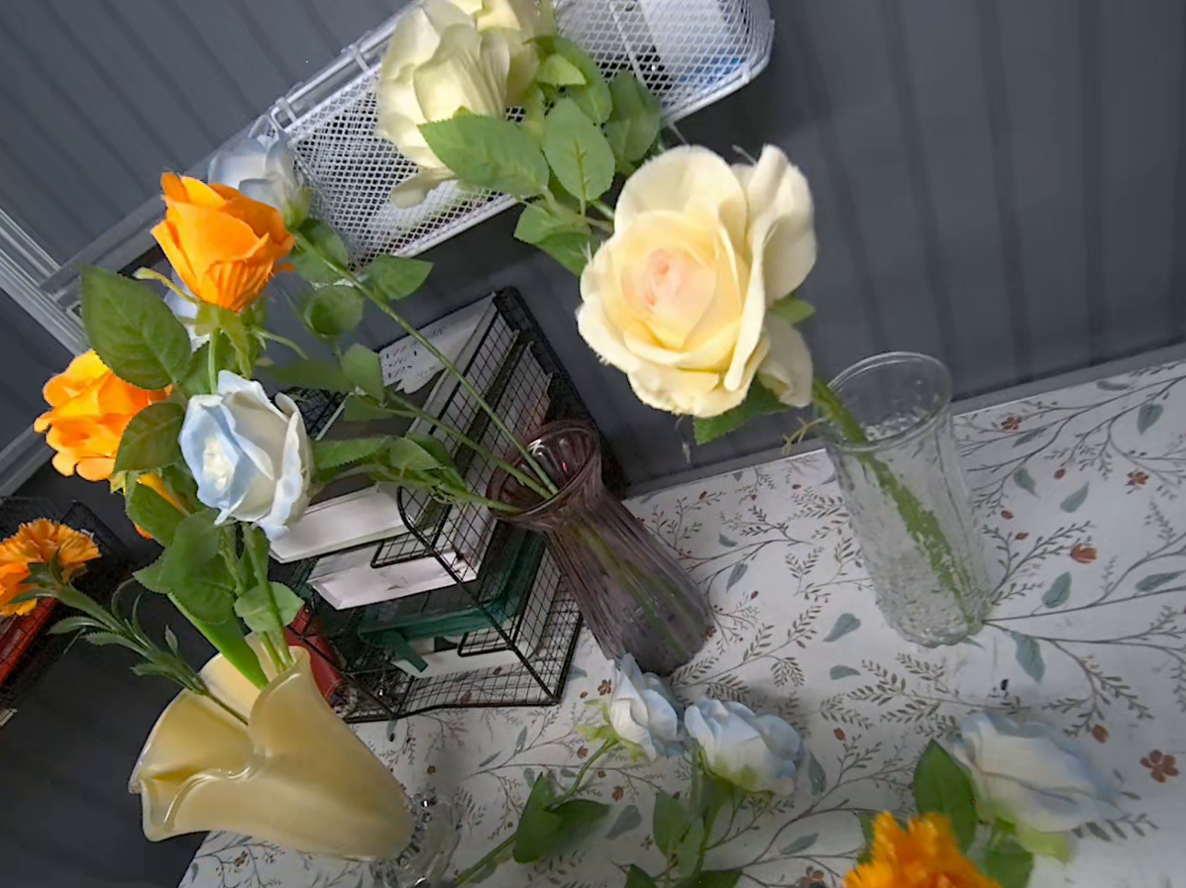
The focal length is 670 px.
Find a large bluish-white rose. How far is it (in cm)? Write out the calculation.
Pixel: (246, 437)
Opposite edges: (179, 436), (311, 468)
Span in pixels = sqrt((311 - 179)**2 + (468 - 436)**2) = 136 px
Real span ~ 7.6 cm
Depth = focal length * real span / span in pixels = 670 * 7.6 / 136 = 37.4 cm
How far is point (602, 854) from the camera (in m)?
0.517
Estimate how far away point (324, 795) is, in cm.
48.2
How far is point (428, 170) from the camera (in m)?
0.336
